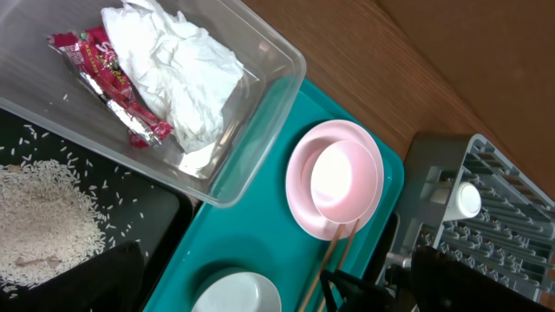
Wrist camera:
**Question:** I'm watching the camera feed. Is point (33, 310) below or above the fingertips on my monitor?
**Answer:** Below

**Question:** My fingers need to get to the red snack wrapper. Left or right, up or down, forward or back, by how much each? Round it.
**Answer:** Left 19 centimeters, up 5 centimeters, forward 22 centimeters

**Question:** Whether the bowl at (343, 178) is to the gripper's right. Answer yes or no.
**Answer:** Yes

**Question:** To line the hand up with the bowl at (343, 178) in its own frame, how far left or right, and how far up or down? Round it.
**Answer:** Right 11 centimeters, down 16 centimeters

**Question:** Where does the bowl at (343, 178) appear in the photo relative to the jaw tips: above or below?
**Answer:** Above

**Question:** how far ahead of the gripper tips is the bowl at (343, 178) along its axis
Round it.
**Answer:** 33 centimeters

